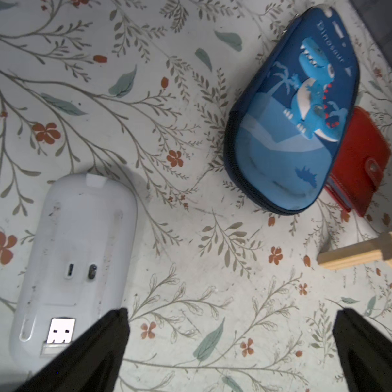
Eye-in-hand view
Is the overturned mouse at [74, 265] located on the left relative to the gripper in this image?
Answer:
yes
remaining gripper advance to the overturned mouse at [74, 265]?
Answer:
3.8 centimeters
